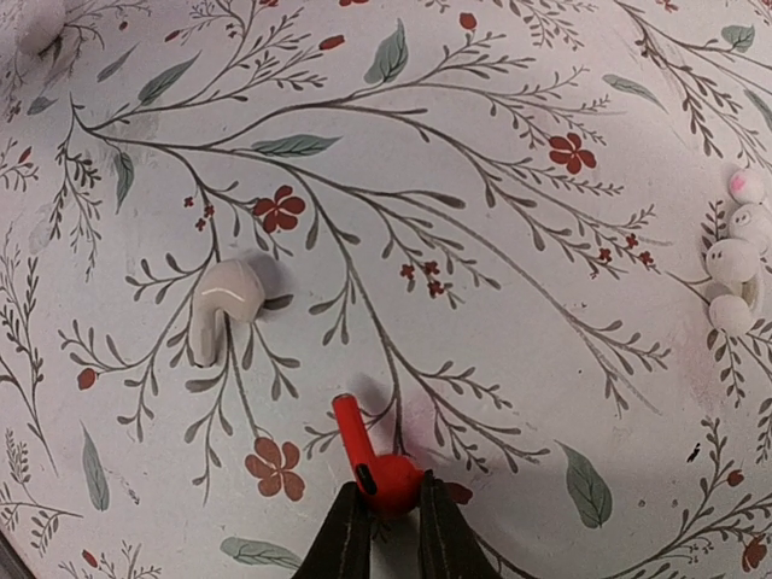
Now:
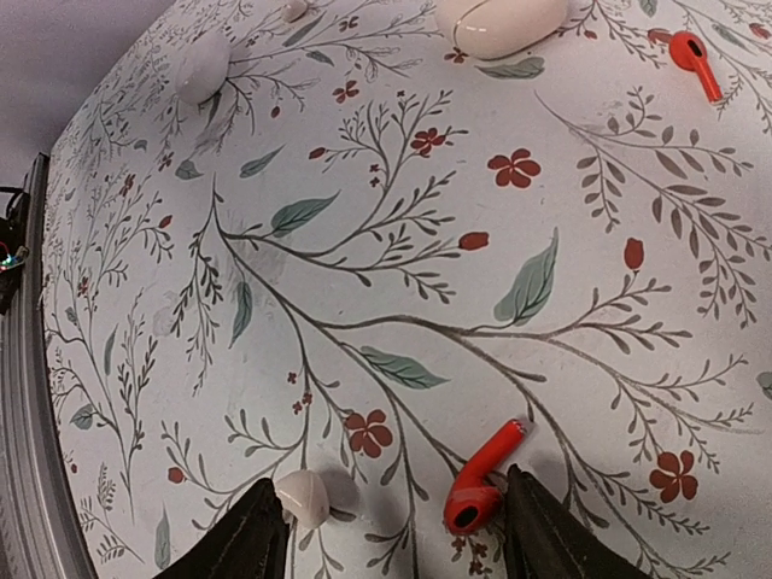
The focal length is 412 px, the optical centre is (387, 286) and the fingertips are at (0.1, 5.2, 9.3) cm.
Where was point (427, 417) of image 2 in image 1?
[332, 171]
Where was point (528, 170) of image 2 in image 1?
out of view
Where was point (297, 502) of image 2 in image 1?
[228, 291]
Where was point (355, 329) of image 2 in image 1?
[241, 135]
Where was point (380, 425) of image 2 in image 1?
[289, 197]
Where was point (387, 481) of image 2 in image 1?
[313, 244]
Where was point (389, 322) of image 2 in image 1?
[272, 117]
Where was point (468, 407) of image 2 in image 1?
[367, 150]
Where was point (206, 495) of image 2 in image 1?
[125, 375]
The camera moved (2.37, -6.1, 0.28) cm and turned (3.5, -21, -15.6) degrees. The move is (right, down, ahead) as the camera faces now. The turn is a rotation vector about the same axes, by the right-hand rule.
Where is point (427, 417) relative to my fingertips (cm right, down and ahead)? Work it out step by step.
Match in image 1: (332, 171)
Lens distortion: small
Corrected for the turn = (332, 171) rotated by (-3.5, 21, 15.6) degrees = (514, 205)
Parallax in y = 205 − 417 = -212 px
Pixels from centre = 205 − 286 = -81 px
Depth = (focal length × move down − pixels from centre × move ahead) ÷ parallax = (412 × (-6.1) − (-81) × 0.28) ÷ (-212) = (-2513.2 − (-22.68)) ÷ (-212) = -2490.52 ÷ (-212) = 11.7 cm
Right of the camera ≈ 1.2 cm
Down from the camera ≈ 3.9 cm
Offset = (right, down, depth) − fingertips = (1.2, 3.9, 11.7) − (0.1, 5.2, 9.3) = (1.1, -1.3, 2.4) cm
Between the fingers? no
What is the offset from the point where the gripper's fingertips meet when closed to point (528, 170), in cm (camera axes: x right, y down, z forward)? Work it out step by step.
Match in image 1: out of view, so can't triangulate
Depth by eye ≈ 12.5 cm
Right of the camera ≈ 4.6 cm
Down from the camera ≈ -3.8 cm
Offset = (right, down, depth) − fingertips = (4.6, -3.8, 12.5) − (0.1, 5.2, 9.3) = (4.5, -9.0, 3.2) cm
Between the fingers? no
